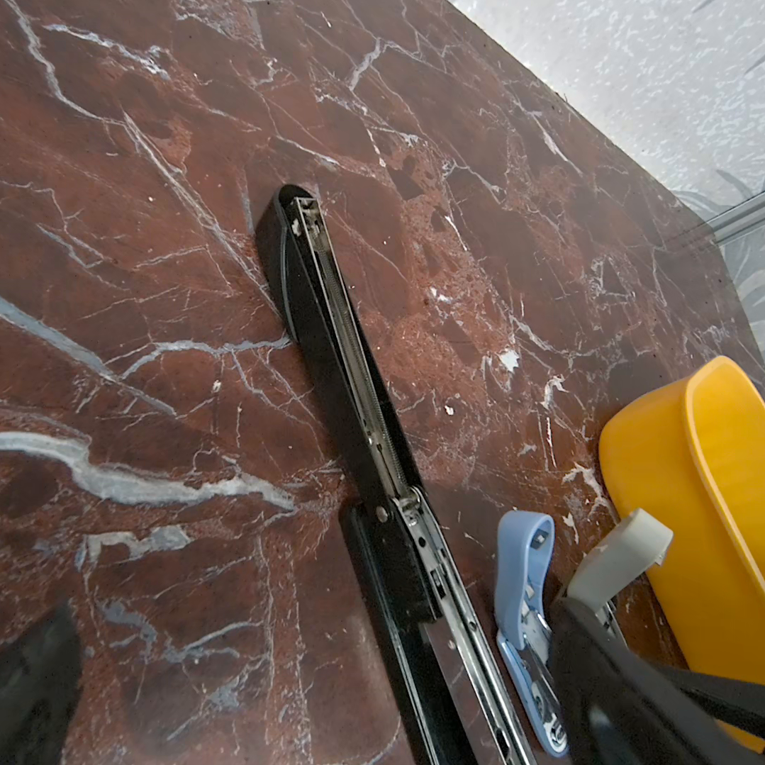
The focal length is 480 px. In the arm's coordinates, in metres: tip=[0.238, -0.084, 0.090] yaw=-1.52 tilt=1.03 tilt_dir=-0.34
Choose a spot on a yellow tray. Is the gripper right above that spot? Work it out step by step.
Yellow tray: pixel (752, 583)
Where the gripper would land: (172, 626)
Error right in the image ≈ 0.297 m
Error up in the image ≈ 0.013 m
Image right, in the arm's axes = (cos(yaw), sin(yaw)) = (cos(-1.52), sin(-1.52)) = (0.051, -0.999)
Image up, in the arm's axes = (-sin(yaw), cos(yaw)) = (0.999, 0.051)
Move = error right × image right + error up × image up = 0.297 × (0.051, -0.999) + 0.013 × (0.999, 0.051) = (0.028, -0.296) m
Goal = tip + move = (0.238, -0.084) + (0.028, -0.296) = (0.266, -0.380) m
Length of the move = √(0.028² + (-0.296)²) = 0.297 m
Lined up (within 0.02 m)? 0.297 ≥ 0.02, so no
